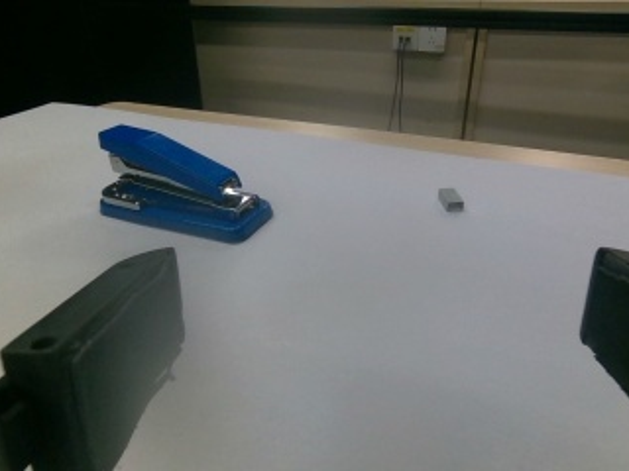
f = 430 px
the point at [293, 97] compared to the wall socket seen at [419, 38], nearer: wall socket seen at [419, 38]
